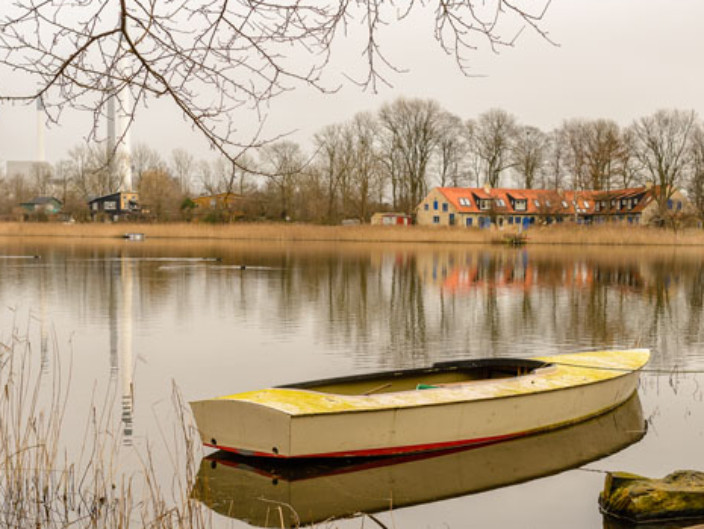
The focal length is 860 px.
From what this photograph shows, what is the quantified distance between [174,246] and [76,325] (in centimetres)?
4232

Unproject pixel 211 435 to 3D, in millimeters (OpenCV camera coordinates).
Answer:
(-1519, 1850, 9392)

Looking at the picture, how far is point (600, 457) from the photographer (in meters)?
10.4

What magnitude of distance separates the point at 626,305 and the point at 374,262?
2041 cm

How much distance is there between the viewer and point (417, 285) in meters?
31.9

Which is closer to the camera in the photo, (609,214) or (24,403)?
(24,403)

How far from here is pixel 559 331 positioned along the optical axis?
2042 cm

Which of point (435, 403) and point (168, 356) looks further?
point (168, 356)

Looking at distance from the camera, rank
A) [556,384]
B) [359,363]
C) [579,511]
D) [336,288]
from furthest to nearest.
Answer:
1. [336,288]
2. [359,363]
3. [556,384]
4. [579,511]

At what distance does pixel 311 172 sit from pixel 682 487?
17.7 feet

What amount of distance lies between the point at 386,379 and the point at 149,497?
3.89m

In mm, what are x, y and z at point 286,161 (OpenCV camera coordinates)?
(-350, -556, 4688)

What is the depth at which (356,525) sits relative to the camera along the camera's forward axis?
7.90 m

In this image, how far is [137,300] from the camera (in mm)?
25875

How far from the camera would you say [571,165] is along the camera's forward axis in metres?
79.1

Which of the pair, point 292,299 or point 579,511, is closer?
point 579,511

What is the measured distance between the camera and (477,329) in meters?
20.8

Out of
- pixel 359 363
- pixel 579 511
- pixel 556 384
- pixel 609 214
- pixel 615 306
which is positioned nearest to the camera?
pixel 579 511

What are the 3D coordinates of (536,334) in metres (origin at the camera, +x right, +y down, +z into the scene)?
(4.30, 1.62, 19.96)

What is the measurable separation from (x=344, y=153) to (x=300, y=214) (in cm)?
701

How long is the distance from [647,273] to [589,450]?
1146 inches

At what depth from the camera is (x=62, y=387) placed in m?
13.6

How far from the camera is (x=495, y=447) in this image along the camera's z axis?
1037 cm
